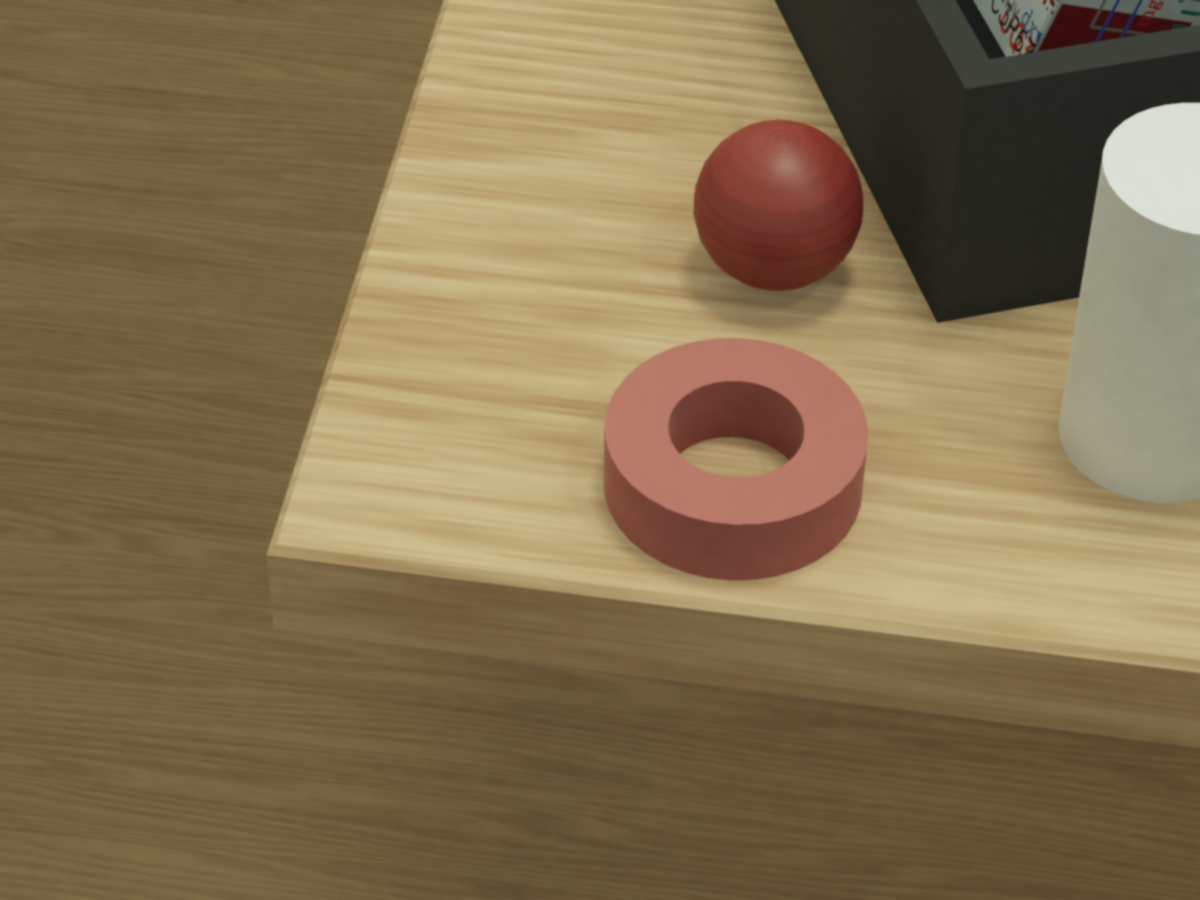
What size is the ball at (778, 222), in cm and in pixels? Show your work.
Actual size ≈ 4.2 cm
Opposite edges: (778, 120), (778, 290)
Apparent size = 290 - 120 = 170 px
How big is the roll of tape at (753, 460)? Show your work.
Actual size ≈ 6.1 cm
Opposite edges: (604, 446), (864, 472)
Apparent size = √((864 - 604)² + (472 - 446)²) = 261 px
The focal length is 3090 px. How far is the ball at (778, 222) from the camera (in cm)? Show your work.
Depth = focal length · actual size / apparent size = 3090 · 4.2 / 170 = 76.3 cm
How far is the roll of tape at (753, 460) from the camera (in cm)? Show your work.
Depth = focal length · actual size / apparent size = 3090 · 6.1 / 261 = 72.2 cm
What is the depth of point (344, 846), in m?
1.456
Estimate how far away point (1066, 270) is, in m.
0.776
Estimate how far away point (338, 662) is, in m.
1.536
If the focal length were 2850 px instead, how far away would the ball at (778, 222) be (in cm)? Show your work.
Depth = focal length · actual size / apparent size = 2850 · 4.2 / 170 = 70.4 cm
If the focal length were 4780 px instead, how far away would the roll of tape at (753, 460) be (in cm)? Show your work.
Depth = focal length · actual size / apparent size = 4780 · 6.1 / 261 = 111.7 cm
